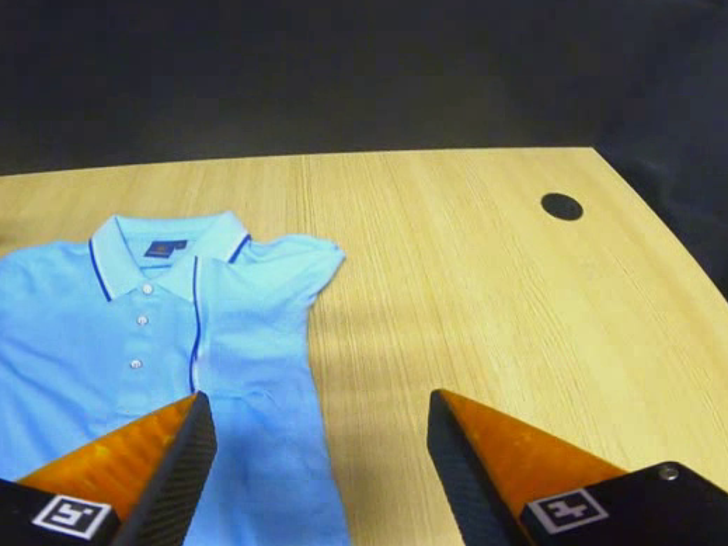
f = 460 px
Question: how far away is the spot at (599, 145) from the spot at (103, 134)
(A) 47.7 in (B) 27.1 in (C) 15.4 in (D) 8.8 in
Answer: B

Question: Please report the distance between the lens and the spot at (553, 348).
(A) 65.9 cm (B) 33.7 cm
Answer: B

